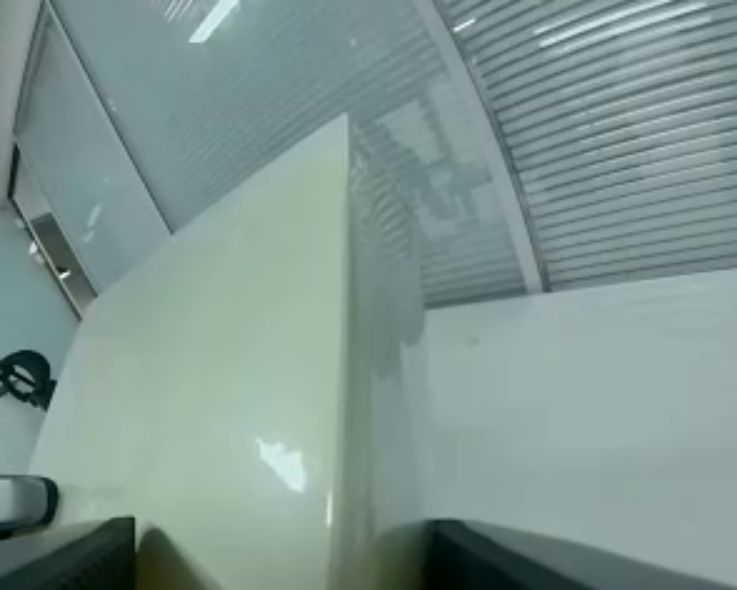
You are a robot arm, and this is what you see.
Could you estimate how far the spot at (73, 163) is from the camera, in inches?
about 51.8 in
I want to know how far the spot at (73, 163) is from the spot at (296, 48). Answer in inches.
about 50.5 in
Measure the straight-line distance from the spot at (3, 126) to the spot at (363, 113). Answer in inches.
about 90.1 in
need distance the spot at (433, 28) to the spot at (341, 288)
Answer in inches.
about 27.9 in
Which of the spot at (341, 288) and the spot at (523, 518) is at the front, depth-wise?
the spot at (341, 288)
